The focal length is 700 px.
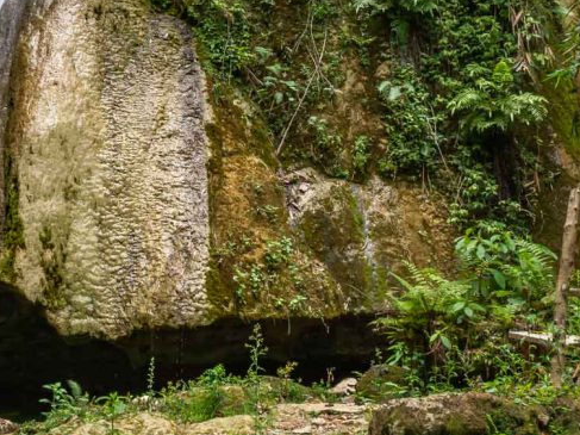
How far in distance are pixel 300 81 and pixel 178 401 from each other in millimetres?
3988

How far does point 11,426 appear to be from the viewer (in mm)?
5858

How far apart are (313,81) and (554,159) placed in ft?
9.65

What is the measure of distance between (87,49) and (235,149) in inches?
76.0

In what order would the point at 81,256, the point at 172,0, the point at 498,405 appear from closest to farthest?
the point at 498,405
the point at 81,256
the point at 172,0

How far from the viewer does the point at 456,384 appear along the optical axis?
17.2 feet

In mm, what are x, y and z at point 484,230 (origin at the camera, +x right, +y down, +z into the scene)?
(2074, 113, 7810)

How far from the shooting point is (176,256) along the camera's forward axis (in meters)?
6.72

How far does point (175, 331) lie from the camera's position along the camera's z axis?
660 cm

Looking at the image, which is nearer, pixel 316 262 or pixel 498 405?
pixel 498 405

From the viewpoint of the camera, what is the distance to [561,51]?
8.79 meters

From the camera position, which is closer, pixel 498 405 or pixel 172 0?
pixel 498 405

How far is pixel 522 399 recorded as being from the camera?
142 inches

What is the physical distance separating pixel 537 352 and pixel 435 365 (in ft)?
2.36

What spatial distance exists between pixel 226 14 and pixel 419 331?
14.3 feet

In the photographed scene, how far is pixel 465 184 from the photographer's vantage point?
26.9 ft

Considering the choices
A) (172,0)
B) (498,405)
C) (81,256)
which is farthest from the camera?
(172,0)

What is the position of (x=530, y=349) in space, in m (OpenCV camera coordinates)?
(1.65, 0.89, 5.16)

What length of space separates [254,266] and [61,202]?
6.56 ft

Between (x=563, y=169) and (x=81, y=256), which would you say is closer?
(x=81, y=256)

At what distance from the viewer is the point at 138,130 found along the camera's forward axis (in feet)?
23.0

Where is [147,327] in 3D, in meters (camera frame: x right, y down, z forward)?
(-1.33, 0.99, 6.49)

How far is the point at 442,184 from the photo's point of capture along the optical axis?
8198 millimetres
